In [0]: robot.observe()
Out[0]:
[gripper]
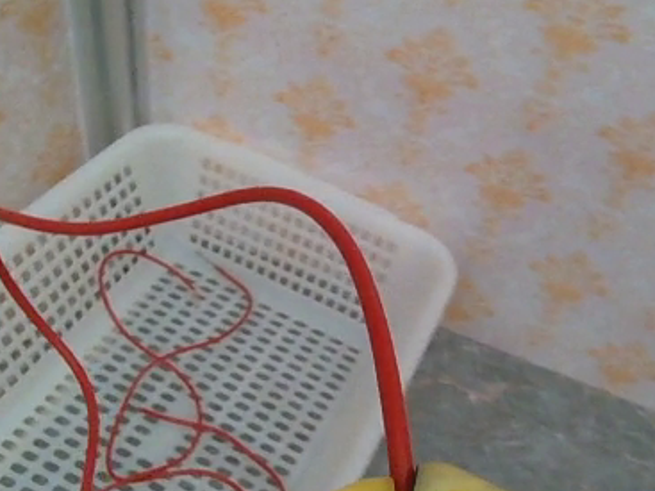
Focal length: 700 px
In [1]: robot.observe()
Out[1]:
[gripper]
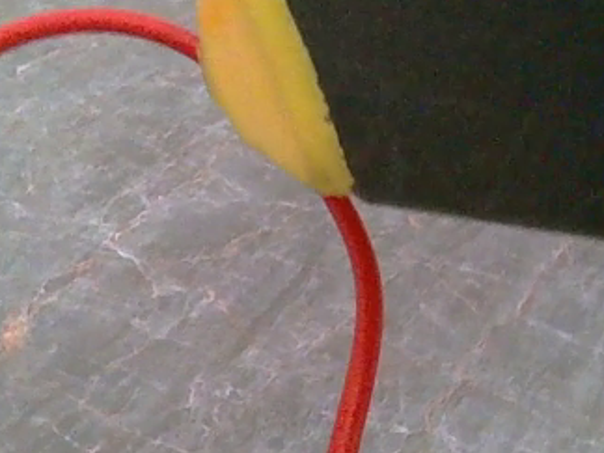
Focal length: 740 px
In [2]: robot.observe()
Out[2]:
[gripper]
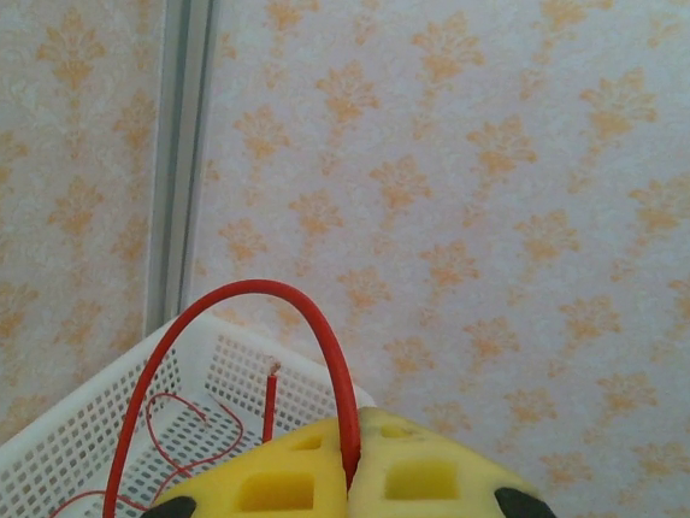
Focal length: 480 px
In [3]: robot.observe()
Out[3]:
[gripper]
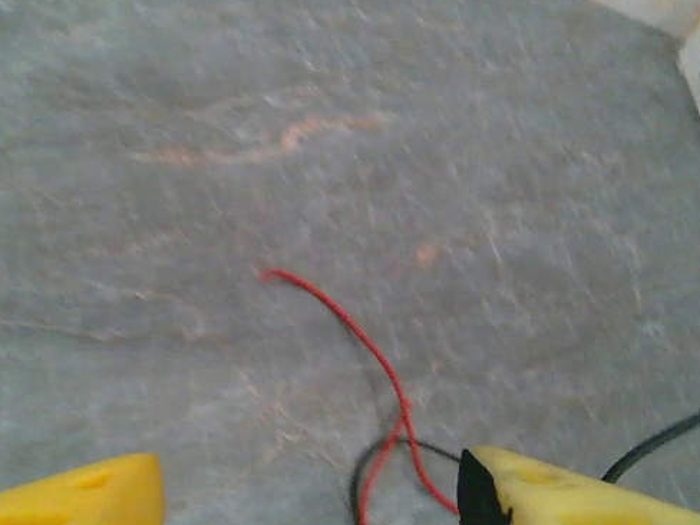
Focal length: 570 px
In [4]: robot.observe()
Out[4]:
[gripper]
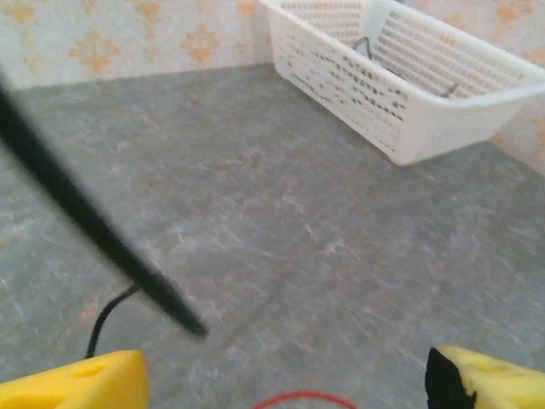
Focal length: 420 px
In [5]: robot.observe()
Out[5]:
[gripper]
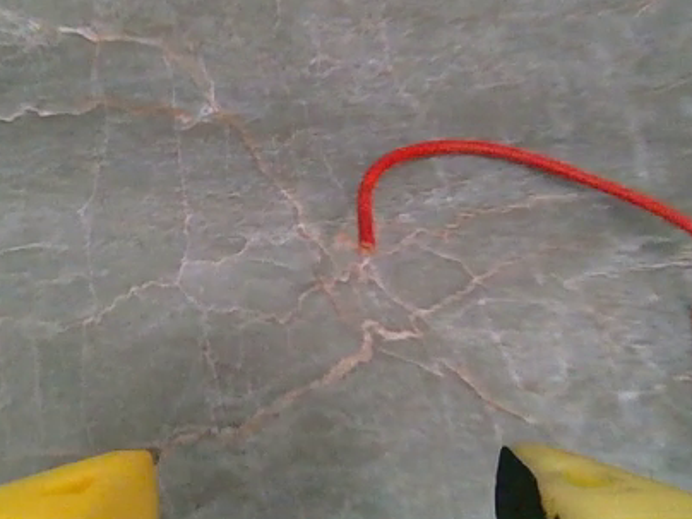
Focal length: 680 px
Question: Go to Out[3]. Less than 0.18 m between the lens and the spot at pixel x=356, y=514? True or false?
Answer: false

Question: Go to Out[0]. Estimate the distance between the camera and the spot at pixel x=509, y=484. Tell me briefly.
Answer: Roughly 0.490 m from the viewpoint.

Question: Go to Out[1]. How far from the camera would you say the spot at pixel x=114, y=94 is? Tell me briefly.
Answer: About 0.442 m from the camera.

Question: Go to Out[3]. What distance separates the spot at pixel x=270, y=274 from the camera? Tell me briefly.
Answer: 0.308 m.

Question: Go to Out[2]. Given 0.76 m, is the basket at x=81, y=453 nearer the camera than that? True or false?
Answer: true

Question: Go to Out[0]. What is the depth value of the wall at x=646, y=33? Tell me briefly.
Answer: About 0.372 m.

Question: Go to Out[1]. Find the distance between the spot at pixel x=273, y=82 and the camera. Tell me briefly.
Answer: Approximately 0.071 m.

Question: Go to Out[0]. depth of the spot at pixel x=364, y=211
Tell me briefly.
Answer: It's about 0.514 m away.

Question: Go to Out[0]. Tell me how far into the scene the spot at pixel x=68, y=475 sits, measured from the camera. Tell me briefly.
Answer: I'd say 0.457 m.

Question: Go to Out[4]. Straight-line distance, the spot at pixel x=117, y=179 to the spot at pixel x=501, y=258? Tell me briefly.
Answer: I get 0.375 m.

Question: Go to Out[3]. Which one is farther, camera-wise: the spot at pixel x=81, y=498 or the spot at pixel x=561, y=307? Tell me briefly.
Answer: The spot at pixel x=561, y=307 is deeper.

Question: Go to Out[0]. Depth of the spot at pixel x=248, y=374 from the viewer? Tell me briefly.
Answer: Around 0.521 m.

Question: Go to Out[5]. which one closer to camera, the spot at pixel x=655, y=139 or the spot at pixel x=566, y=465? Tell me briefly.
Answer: Looks like the spot at pixel x=566, y=465.

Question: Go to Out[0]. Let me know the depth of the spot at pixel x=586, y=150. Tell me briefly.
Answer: That's 0.433 m.

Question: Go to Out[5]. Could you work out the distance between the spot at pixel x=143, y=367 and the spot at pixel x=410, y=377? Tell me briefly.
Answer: Just about 0.061 m.

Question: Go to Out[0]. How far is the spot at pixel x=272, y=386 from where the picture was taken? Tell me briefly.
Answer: About 0.516 m.

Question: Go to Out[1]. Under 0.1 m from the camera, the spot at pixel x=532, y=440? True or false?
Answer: false

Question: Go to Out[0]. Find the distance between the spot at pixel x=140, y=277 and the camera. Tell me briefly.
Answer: 0.565 m from the camera.

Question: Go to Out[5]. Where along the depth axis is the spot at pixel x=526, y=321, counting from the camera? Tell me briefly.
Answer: About 0.169 m from the camera.

